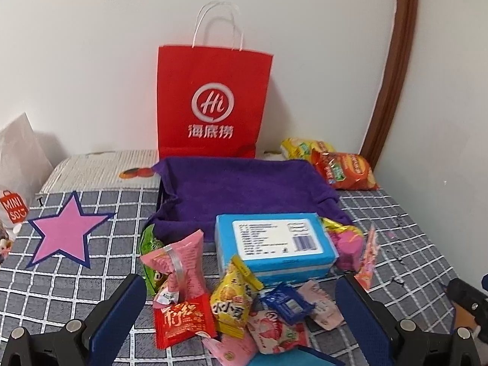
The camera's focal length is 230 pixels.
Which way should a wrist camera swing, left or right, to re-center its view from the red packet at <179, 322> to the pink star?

left

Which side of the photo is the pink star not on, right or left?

right

